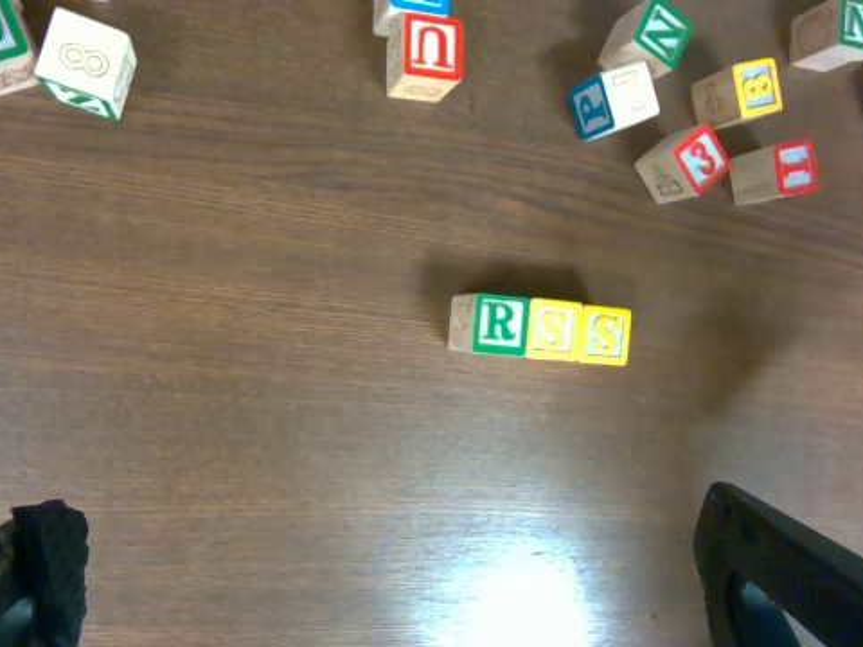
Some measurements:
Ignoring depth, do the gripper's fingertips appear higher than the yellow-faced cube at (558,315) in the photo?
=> No.
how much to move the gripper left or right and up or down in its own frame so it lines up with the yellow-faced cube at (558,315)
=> It's 95mm right and 55mm down in the gripper's frame.
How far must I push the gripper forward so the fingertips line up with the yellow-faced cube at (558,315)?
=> I'd say 201mm.
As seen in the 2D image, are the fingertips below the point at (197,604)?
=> No.
